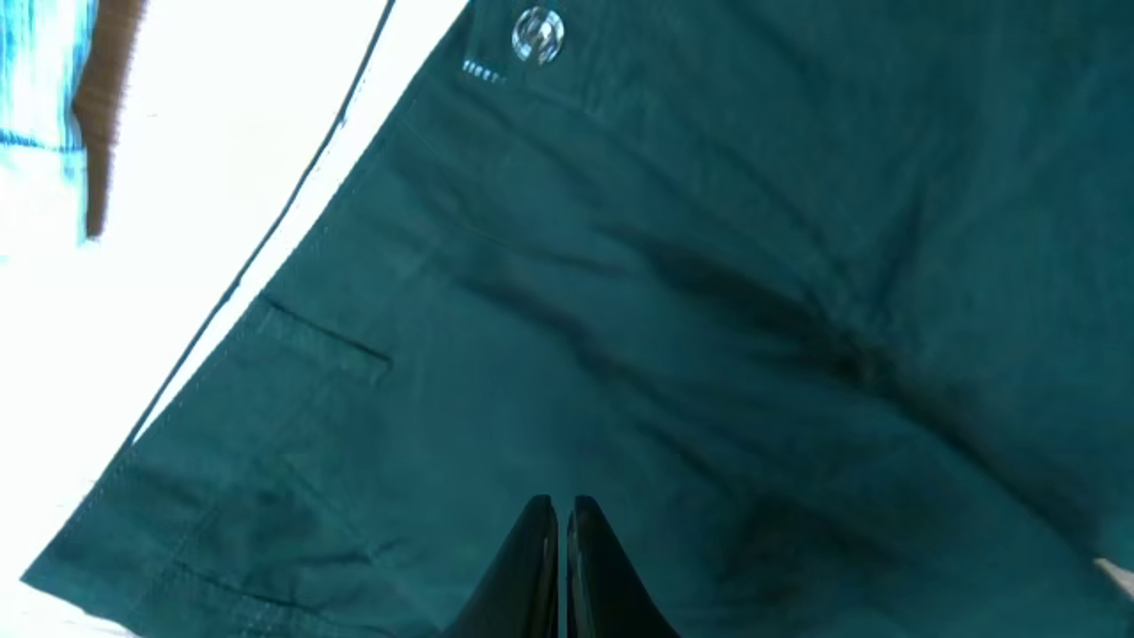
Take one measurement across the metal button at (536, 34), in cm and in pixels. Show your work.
Physical span: about 1.6 cm
Opposite edges: (512, 28), (562, 41)
Apparent span = sqrt((562 - 512)^2 + (41 - 28)^2) = 52 px
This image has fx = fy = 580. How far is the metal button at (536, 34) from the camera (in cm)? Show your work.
Depth = focal length * physical span / apparent span = 580 * 1.6 / 52 = 17.8 cm
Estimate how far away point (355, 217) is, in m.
0.199
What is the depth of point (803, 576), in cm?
24.0
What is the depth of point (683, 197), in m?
0.202
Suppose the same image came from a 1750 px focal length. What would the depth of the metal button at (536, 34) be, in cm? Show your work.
Depth = focal length * physical span / apparent span = 1750 * 1.6 / 52 = 53.8 cm
